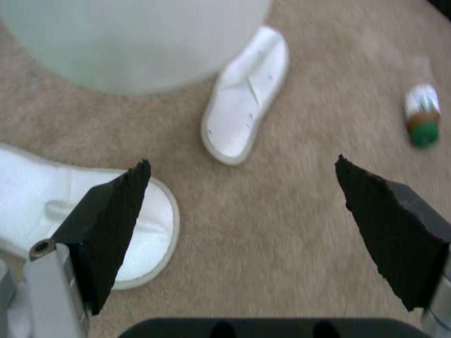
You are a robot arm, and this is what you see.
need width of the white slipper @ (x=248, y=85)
roughly 10.2 cm
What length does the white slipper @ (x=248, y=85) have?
I'd put the white slipper @ (x=248, y=85) at 26.9 cm.
